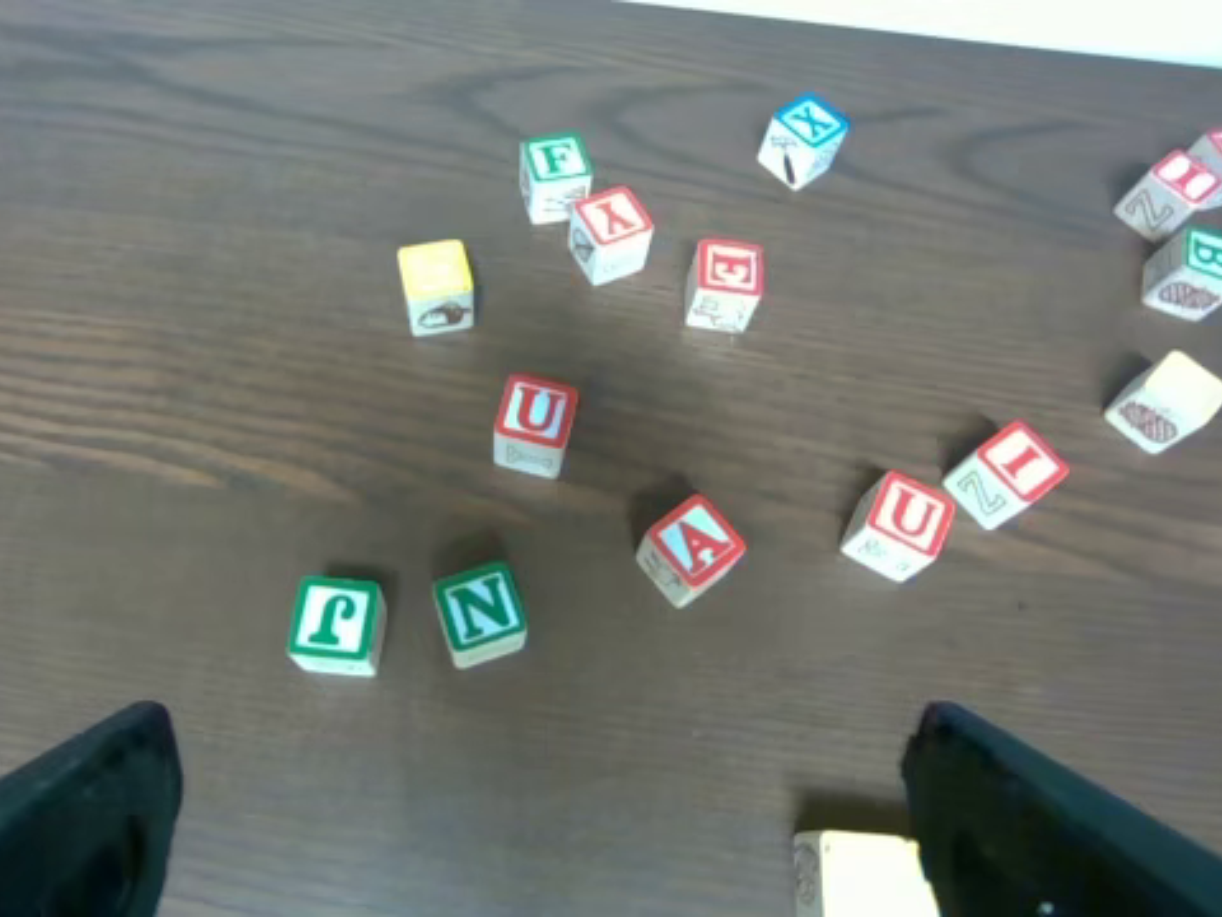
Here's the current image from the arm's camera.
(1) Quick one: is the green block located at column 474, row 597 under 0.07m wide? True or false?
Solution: true
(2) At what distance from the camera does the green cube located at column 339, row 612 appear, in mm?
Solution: approximately 306mm
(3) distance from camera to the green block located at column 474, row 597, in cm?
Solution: approximately 31.1cm
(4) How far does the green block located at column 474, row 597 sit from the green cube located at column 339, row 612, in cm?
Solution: approximately 5.0cm
